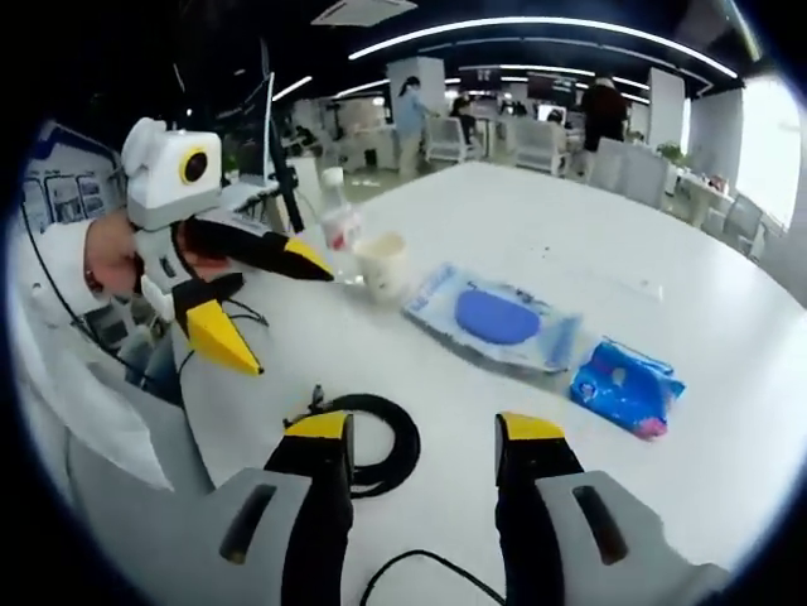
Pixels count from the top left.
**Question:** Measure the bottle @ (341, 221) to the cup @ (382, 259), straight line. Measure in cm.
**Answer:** roughly 8.8 centimetres

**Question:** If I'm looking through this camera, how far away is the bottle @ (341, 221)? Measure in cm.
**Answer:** roughly 34.0 centimetres

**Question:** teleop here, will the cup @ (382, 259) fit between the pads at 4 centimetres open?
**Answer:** no

